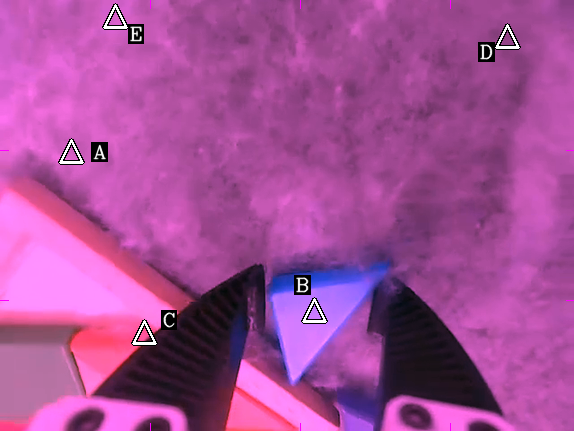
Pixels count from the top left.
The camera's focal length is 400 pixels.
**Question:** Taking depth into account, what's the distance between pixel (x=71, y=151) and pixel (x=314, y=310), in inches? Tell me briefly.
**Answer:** 3.2 inches

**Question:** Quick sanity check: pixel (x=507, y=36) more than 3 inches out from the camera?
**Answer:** Yes.

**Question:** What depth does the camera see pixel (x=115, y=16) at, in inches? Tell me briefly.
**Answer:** Depth: 3.9 inches.

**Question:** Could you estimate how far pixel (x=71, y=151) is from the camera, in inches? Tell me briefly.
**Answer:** About 4.4 inches from the camera.

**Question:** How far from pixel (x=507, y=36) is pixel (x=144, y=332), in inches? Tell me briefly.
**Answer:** I'd say 5.1 inches.

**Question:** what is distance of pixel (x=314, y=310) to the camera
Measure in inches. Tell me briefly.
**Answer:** Approximately 4.7 inches.

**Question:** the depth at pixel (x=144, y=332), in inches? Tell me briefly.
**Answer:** That's 5.1 inches.

